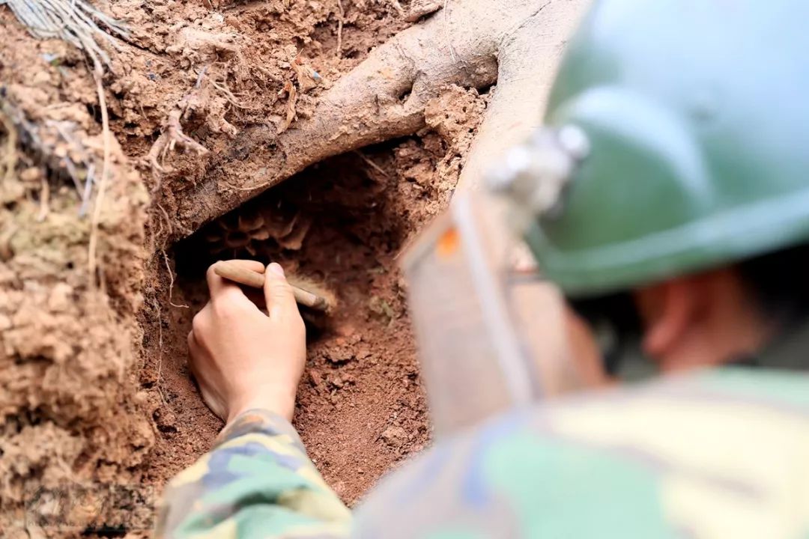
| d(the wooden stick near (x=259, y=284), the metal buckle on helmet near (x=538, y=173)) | 14.5 in |
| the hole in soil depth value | 36.1 in |
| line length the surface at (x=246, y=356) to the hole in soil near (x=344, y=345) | 4.8 in |
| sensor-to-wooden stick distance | 33.9 in |
